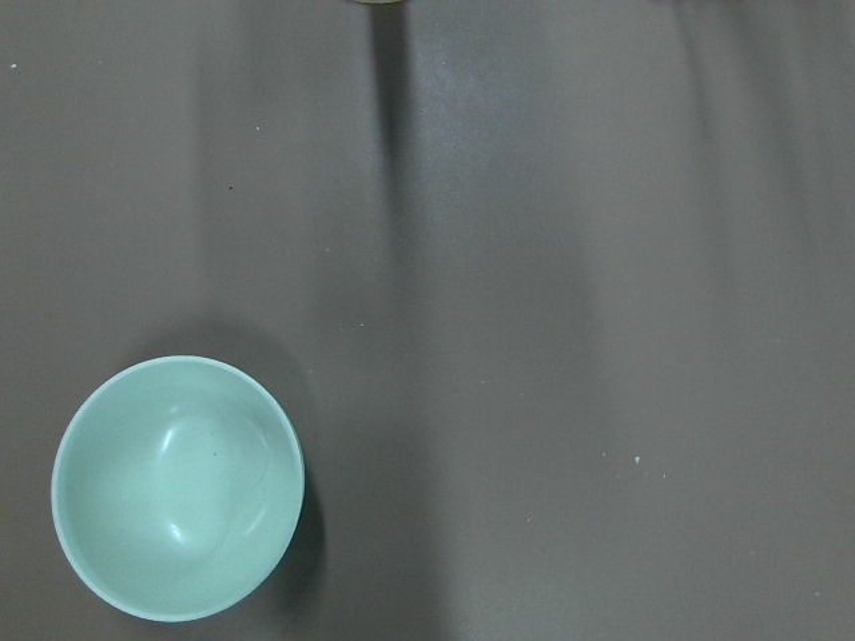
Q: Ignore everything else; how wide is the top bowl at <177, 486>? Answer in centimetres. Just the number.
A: 13.4
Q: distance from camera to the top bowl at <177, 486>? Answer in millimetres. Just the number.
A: 371
